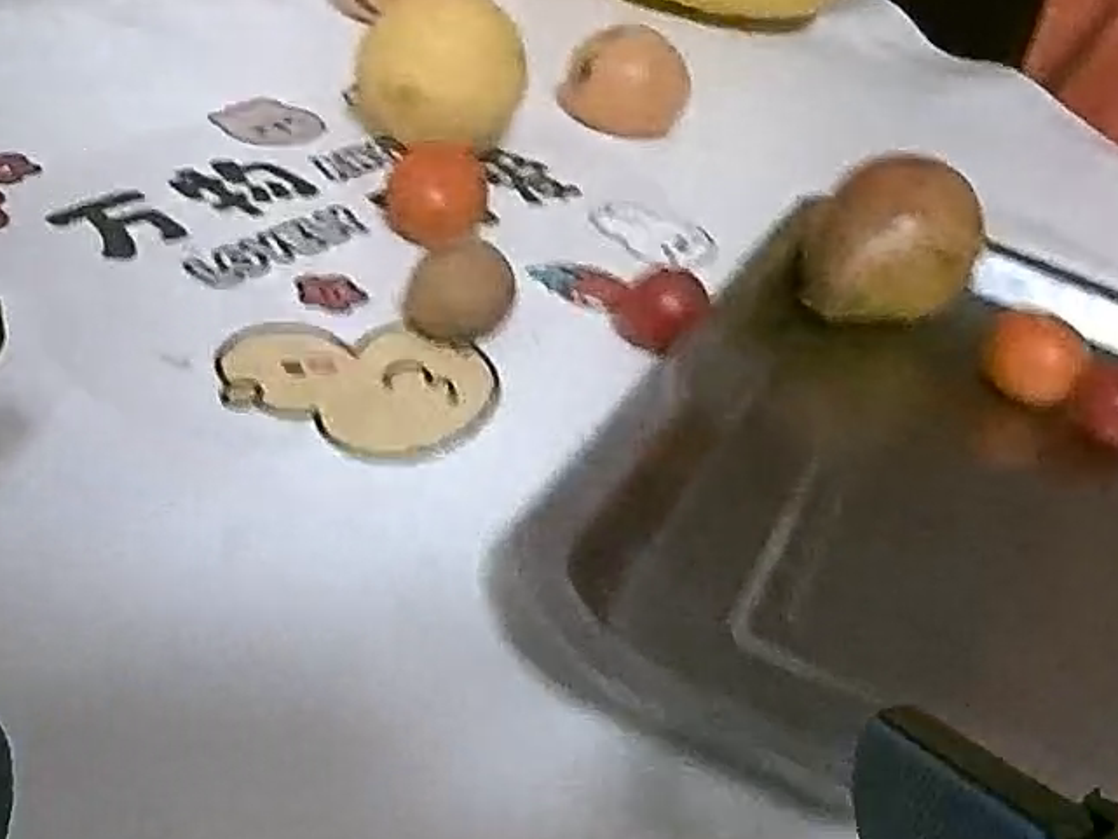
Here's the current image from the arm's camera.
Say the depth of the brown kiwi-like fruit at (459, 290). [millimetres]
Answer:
Around 325 mm.
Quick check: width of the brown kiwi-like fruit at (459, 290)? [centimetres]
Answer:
Around 2.6 cm.
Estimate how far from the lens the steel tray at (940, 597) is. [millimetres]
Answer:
Around 281 mm.
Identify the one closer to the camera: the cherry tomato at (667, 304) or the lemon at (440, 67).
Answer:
The cherry tomato.
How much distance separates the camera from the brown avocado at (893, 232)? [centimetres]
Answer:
Around 36.9 cm.
